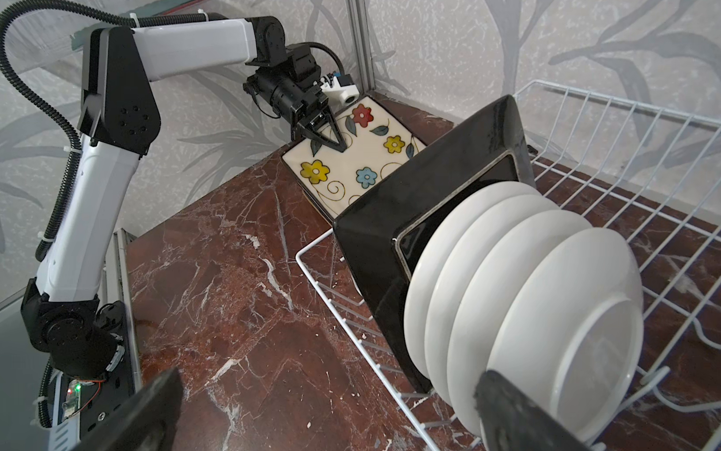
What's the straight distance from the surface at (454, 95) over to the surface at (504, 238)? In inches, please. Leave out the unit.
20.3
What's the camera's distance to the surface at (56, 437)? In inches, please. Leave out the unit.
14.6
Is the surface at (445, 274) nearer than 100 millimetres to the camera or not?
no
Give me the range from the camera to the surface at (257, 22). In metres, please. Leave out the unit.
0.427
